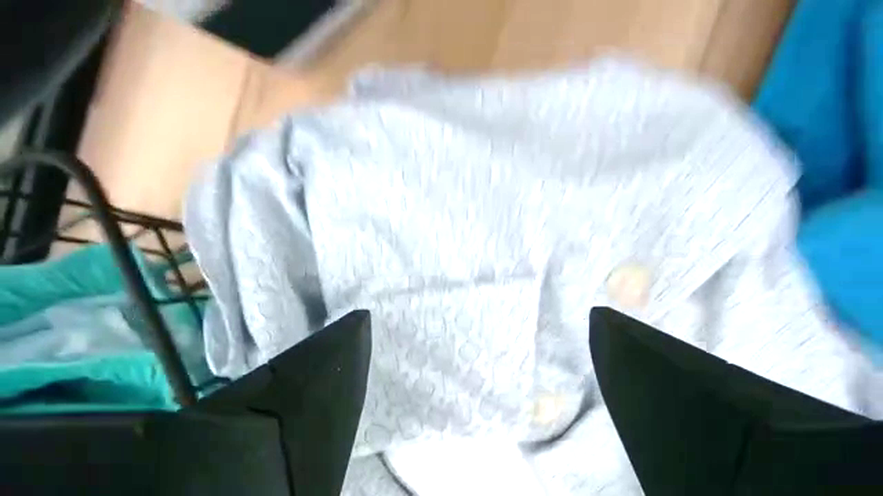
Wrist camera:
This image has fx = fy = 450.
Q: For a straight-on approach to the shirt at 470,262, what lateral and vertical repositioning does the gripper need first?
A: Left by 0.2 cm and up by 0.1 cm
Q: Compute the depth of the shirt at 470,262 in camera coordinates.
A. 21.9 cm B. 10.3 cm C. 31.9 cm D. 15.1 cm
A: D
